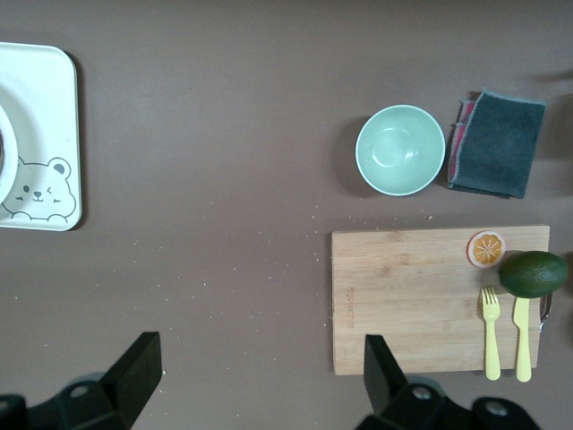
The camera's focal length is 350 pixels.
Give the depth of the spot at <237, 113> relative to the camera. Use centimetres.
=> Roughly 50.6 centimetres from the viewpoint.
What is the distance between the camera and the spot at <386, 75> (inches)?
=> Close to 19.5 inches.
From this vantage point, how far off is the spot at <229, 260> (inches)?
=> The spot at <229, 260> sits about 21.4 inches away.
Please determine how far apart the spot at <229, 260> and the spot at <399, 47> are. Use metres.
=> That's roughly 0.401 metres.
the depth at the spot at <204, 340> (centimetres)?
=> It's 56.8 centimetres away.
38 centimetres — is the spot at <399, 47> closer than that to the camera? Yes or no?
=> no
